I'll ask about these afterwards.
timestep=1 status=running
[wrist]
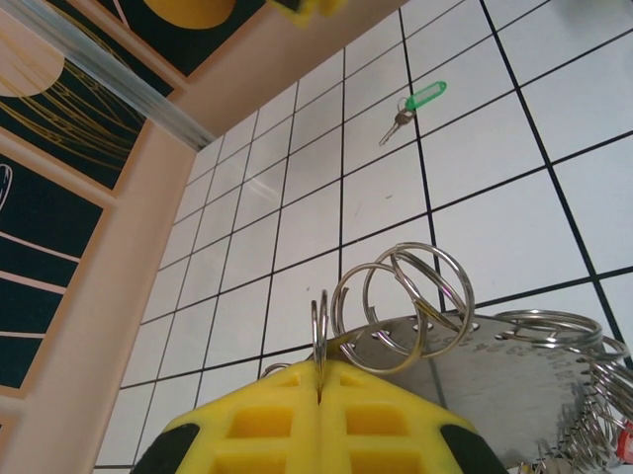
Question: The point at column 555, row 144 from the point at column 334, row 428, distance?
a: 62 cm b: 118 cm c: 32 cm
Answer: c

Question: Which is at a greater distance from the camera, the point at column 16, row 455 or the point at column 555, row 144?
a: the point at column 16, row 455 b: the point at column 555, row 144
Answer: a

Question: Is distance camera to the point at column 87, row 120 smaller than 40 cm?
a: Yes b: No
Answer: b

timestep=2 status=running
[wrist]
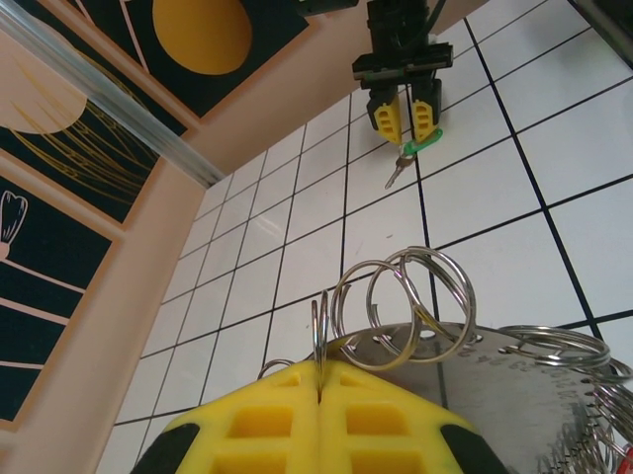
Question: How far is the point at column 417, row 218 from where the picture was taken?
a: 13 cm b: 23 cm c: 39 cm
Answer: c

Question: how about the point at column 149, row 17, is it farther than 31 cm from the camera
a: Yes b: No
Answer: a

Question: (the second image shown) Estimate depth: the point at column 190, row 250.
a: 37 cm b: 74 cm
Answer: b

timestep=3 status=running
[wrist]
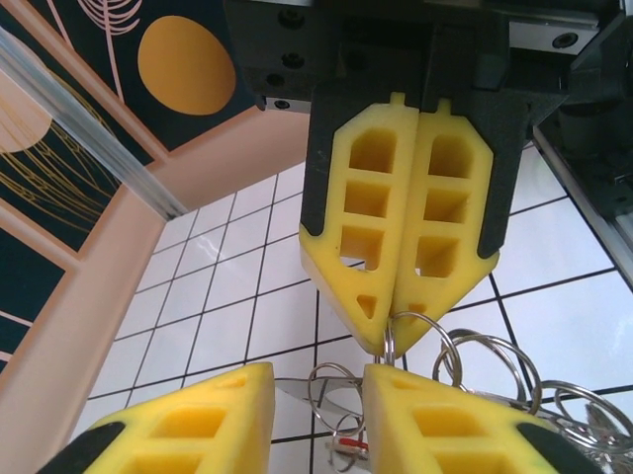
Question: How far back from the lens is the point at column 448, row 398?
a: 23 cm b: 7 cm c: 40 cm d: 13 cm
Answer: b

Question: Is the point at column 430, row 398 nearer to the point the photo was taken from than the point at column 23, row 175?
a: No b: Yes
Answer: b

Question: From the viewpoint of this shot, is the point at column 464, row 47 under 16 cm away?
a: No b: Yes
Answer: b

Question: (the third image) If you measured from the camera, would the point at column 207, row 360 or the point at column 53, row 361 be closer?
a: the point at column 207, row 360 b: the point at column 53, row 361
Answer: a

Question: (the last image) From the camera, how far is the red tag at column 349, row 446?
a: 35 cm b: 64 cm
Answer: a

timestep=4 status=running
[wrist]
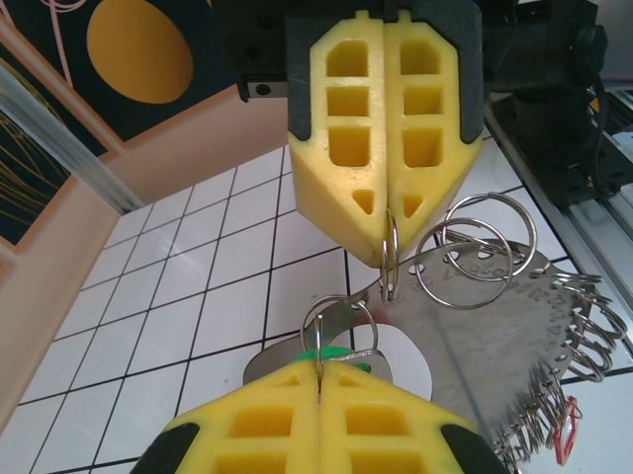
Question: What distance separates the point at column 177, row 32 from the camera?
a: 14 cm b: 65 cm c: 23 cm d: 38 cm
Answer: b

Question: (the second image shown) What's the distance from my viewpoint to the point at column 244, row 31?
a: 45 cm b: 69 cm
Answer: b

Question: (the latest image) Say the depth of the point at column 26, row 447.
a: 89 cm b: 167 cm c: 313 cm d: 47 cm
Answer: d

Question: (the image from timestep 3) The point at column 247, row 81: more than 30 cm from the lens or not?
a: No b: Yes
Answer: a

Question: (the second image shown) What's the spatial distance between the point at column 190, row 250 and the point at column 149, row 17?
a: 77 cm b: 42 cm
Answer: b

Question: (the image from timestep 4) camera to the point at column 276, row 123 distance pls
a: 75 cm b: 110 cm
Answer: a

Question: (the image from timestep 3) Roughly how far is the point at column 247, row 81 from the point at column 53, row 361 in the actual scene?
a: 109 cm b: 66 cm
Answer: b

